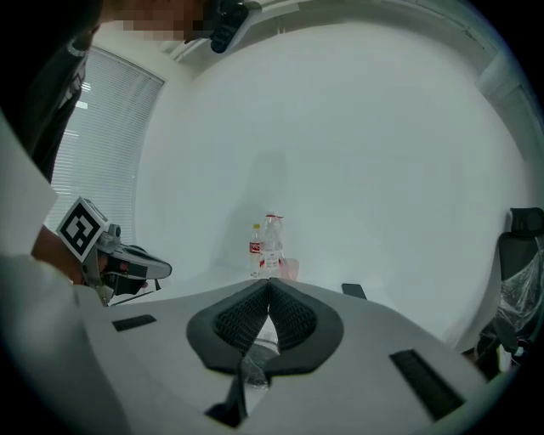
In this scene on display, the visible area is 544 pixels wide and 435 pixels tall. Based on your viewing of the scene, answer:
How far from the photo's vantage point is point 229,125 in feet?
2.098

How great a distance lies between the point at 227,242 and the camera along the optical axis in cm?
63.9

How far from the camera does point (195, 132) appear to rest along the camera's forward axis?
737mm

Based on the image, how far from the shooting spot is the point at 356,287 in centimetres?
41.1

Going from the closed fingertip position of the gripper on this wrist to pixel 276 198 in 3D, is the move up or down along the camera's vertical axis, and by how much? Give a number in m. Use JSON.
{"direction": "up", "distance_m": 0.128}

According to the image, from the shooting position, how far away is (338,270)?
1.532 ft

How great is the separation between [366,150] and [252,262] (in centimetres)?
67.8

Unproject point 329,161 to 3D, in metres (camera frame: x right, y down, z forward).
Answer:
(0.237, -0.217, 0.470)

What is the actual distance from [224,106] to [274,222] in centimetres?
81.0

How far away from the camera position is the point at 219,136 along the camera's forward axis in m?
0.661

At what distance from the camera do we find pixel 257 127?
22.87 inches

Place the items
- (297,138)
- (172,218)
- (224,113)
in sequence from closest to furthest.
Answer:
1. (297,138)
2. (224,113)
3. (172,218)

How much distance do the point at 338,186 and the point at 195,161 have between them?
82.8 cm

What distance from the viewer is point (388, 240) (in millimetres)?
391

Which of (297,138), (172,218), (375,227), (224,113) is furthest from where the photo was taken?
(172,218)

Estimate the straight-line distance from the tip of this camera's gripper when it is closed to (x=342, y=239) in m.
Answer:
0.460

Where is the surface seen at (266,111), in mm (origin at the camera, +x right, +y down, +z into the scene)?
(-21, -541, 563)

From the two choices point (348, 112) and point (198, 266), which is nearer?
point (348, 112)

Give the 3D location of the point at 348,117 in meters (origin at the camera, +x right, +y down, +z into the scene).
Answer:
(0.336, -0.426, 0.428)

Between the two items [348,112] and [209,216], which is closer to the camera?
[348,112]

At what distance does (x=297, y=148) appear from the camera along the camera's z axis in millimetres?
515

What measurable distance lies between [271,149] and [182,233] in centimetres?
75.9

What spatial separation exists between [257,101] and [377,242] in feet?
2.978

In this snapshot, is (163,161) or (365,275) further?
(163,161)

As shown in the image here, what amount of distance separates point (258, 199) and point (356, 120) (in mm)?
565

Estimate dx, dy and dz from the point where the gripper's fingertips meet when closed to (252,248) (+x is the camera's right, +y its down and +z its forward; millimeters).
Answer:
(-75, 93, 446)

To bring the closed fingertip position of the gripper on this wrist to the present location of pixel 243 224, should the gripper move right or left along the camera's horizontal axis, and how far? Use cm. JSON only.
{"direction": "left", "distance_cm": 12.3}
